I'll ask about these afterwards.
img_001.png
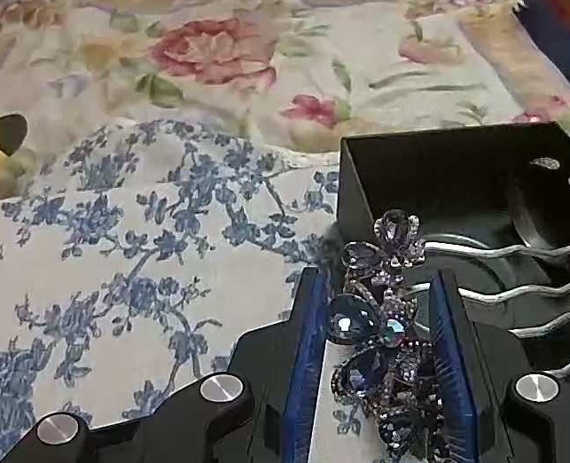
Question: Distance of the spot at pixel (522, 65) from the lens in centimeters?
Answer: 101.0 centimetres

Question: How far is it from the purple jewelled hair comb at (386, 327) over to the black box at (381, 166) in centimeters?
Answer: 16.6 centimetres

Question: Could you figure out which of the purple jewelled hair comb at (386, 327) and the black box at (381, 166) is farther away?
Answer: The black box

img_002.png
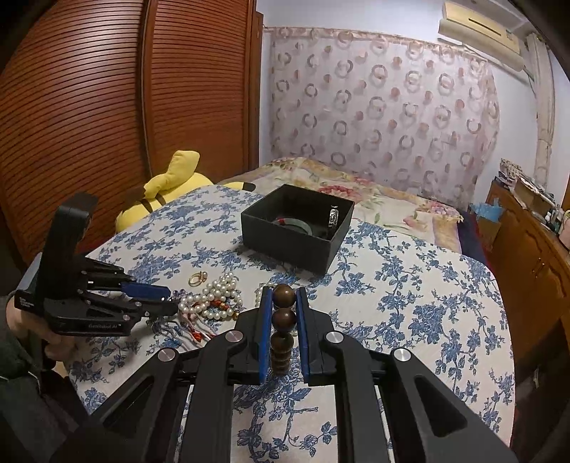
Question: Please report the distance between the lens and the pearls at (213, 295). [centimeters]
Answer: 23.0 centimetres

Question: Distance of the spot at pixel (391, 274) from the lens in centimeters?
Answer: 28.0 centimetres

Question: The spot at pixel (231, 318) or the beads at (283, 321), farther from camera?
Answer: The spot at pixel (231, 318)

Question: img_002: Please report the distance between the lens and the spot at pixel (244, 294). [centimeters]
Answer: 25.2 centimetres

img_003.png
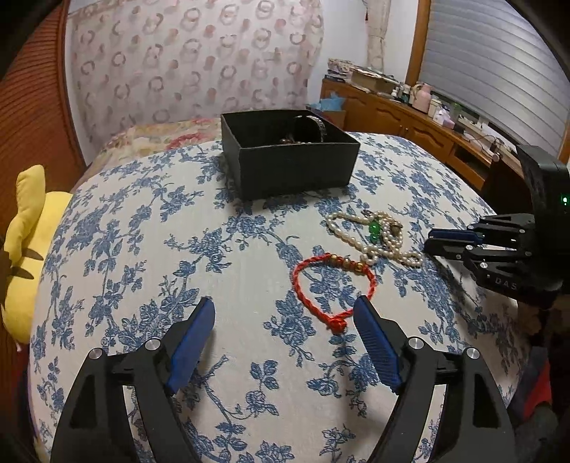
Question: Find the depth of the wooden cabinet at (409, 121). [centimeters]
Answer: 114.5 centimetres

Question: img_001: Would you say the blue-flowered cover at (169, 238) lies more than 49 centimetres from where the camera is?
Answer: Nope

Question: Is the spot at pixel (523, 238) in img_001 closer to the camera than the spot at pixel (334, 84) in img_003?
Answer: Yep

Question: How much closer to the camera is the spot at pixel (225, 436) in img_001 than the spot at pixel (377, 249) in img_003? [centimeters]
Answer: 9.7 centimetres

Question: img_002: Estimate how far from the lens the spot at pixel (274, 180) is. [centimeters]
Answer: 120.7 centimetres

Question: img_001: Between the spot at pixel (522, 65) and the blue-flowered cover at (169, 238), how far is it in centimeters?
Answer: 96.1 centimetres

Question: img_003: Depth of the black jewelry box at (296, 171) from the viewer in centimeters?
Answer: 20.4 centimetres

